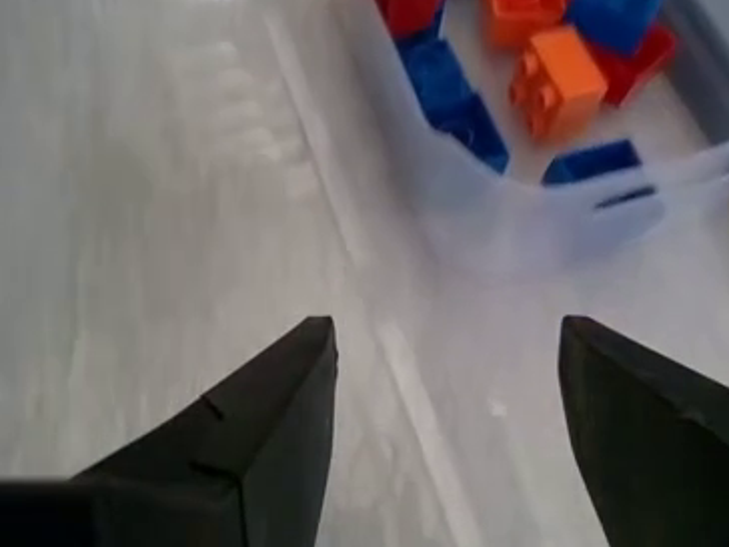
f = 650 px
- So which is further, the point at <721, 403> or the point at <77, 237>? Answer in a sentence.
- The point at <77, 237>, it's more distant.
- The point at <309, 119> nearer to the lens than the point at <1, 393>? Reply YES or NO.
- NO.
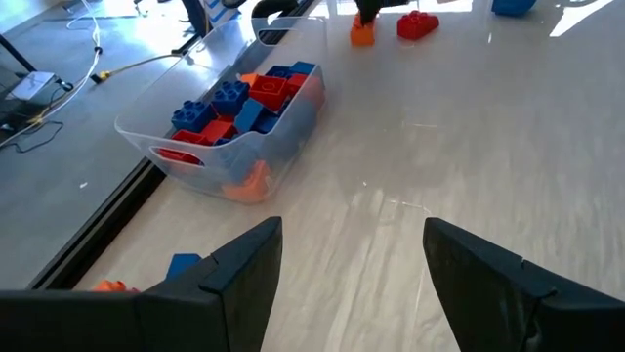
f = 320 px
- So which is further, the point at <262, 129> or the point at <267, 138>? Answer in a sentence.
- The point at <262, 129>, it's more distant.
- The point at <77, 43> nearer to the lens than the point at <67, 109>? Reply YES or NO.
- NO.
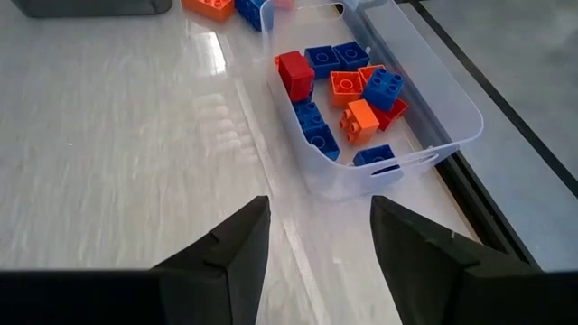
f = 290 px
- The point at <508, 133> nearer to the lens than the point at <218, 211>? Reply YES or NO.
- NO.
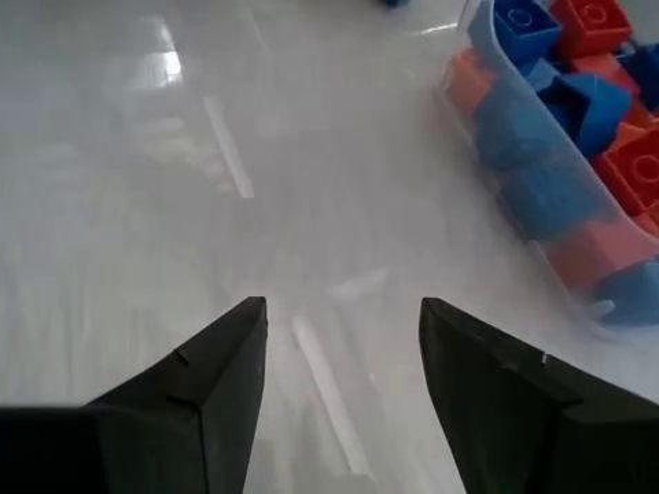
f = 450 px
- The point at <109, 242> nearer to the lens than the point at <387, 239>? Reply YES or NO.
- YES.
